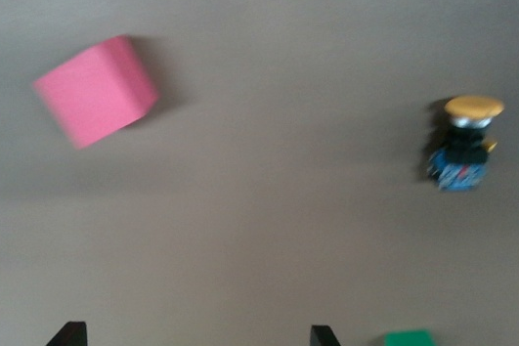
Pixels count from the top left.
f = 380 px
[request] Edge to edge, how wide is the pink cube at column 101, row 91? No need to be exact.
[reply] about 8 centimeters
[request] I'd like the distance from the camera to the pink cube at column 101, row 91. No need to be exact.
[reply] about 28 centimeters
